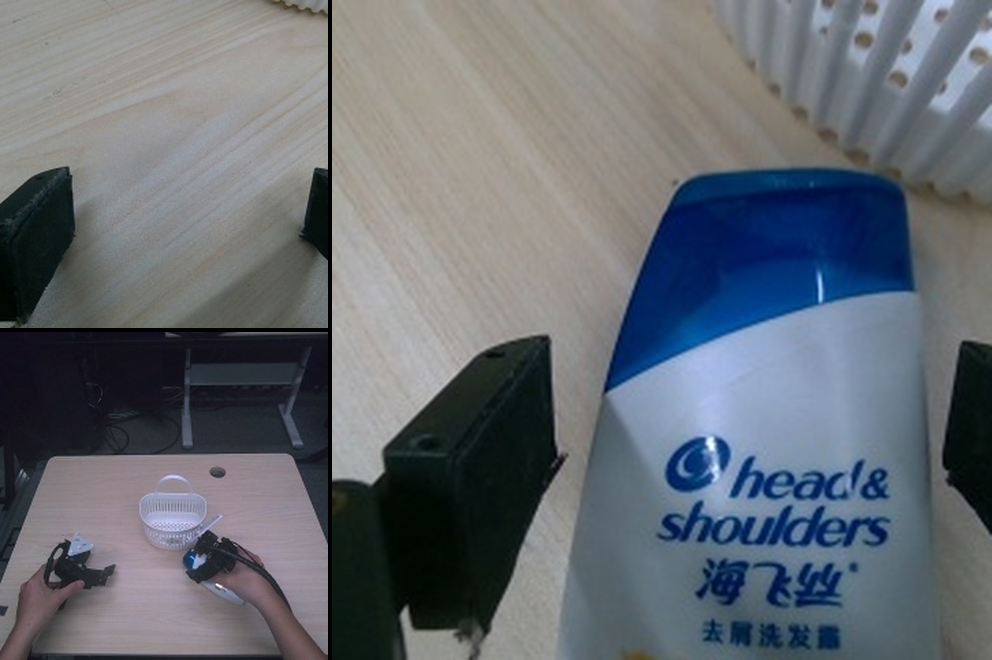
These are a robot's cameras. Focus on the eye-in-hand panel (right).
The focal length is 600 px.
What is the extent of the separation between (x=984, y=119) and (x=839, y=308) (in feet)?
0.140

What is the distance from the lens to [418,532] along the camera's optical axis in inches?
2.55

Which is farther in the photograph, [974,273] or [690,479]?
[974,273]

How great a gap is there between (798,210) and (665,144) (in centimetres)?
4.9

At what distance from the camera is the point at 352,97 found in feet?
0.469

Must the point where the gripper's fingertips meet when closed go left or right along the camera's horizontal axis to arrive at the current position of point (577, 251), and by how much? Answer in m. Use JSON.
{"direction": "left", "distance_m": 0.033}

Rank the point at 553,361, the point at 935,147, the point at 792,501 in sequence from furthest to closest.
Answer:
the point at 553,361 → the point at 935,147 → the point at 792,501

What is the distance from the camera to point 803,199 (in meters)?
0.098

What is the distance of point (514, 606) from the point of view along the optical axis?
0.119 metres

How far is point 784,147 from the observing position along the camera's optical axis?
132 mm

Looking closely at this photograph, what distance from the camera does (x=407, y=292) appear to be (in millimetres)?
133

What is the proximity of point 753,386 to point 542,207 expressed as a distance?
0.231 ft

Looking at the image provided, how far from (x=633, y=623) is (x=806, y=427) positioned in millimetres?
38

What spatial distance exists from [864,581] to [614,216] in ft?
0.288

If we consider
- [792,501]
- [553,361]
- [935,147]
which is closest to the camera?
[792,501]

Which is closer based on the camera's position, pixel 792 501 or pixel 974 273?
pixel 792 501

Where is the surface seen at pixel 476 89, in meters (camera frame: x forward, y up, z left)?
(0.141, 0.056, 0.043)

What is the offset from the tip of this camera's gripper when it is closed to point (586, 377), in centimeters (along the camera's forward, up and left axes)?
(1.4, -0.4, 3.0)

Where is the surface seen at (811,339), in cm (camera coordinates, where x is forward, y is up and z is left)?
(8.9, -0.1, -2.3)

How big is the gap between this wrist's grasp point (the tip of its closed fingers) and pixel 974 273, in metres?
0.056

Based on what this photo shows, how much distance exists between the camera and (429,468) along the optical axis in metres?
0.063

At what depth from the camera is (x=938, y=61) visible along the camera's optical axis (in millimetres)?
86

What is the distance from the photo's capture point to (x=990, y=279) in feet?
0.404

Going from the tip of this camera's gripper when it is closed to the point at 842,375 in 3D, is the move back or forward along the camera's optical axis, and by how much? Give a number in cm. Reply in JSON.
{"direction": "back", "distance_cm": 2.4}

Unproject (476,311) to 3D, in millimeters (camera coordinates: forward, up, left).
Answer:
(131, 4, 40)

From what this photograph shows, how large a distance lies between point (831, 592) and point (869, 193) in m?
0.062

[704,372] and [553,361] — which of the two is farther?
[553,361]
